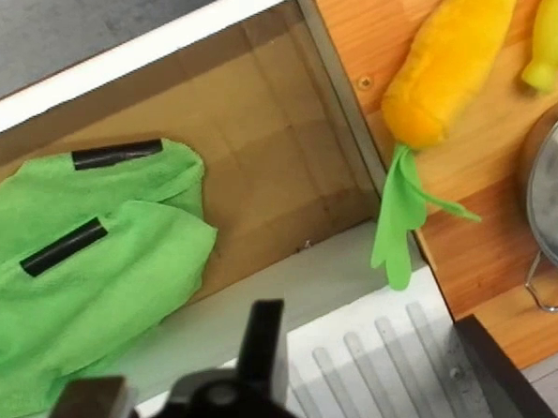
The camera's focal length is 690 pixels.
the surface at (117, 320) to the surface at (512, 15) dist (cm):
25.7
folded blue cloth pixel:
Can't see any folded blue cloth.
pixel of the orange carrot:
(458, 40)
